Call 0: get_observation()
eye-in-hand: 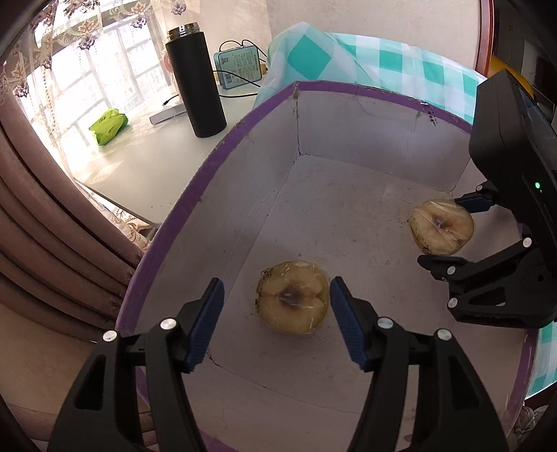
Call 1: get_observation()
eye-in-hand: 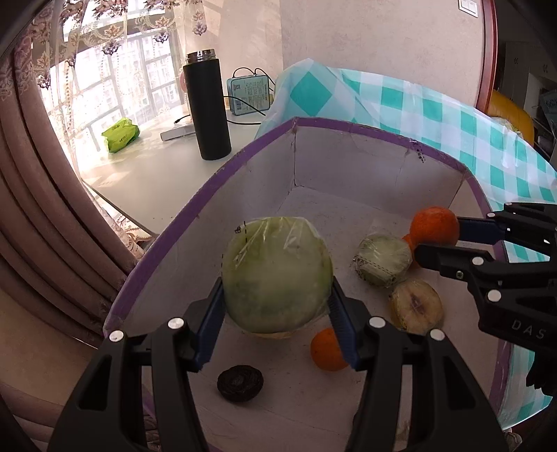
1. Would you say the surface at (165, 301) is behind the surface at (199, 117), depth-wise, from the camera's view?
no
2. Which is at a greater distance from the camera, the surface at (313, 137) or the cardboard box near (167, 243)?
the surface at (313, 137)
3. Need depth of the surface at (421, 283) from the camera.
18.5 cm
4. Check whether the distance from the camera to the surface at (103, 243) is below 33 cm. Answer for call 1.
no
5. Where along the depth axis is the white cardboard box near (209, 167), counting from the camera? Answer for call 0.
14.6 cm
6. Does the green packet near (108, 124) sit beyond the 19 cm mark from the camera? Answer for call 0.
yes
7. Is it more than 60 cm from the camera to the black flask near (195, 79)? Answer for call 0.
no
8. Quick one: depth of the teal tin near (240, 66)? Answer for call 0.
48.0 cm
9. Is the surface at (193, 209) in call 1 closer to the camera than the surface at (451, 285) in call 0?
no
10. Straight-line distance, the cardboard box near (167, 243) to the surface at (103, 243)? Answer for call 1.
52.6 cm
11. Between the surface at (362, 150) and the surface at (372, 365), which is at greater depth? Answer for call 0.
the surface at (362, 150)
